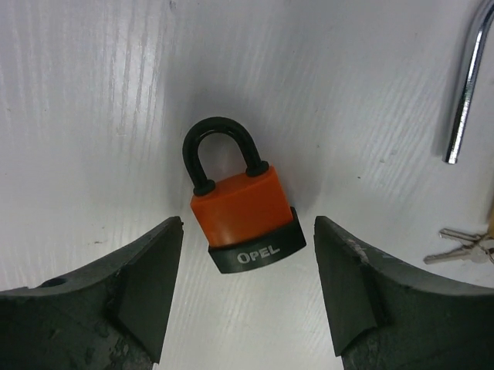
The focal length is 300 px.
[request] In the real world, how long is the padlock?
a. 0.13 m
b. 0.07 m
c. 0.23 m
[reply] b.
[request] depth from camera for the padlock
a. 0.08 m
b. 0.13 m
[reply] b.
[request] The padlock — how wide is it in reality?
a. 0.07 m
b. 0.02 m
c. 0.04 m
d. 0.01 m
[reply] c.
